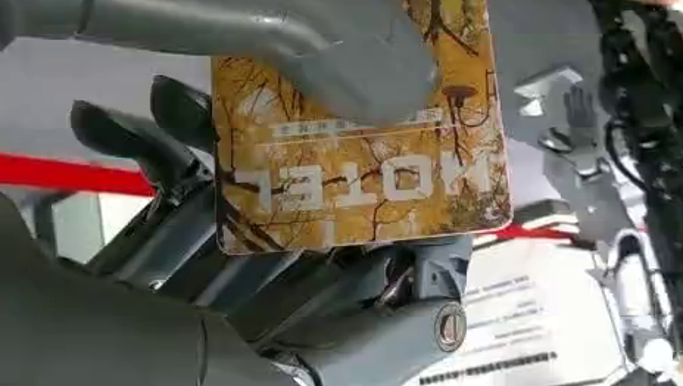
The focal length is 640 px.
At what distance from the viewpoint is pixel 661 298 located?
5.514 feet

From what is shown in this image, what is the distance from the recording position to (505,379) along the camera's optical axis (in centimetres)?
745.7

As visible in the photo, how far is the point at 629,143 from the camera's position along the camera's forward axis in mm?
1789

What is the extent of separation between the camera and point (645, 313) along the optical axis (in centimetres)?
162.3

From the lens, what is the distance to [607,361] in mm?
6782

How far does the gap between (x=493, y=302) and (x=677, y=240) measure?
619.2 cm

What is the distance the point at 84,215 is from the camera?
336.6cm

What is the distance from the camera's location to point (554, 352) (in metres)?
7.16

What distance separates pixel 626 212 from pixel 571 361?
5.92 m

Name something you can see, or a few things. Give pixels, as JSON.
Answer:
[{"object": "card", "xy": [358, 176]}]

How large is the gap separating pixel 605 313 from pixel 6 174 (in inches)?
273.64

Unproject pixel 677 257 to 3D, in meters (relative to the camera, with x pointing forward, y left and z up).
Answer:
(1.685, -0.936, -0.179)

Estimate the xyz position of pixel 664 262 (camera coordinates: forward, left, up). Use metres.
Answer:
(1.716, -0.913, -0.199)

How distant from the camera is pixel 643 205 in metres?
1.79
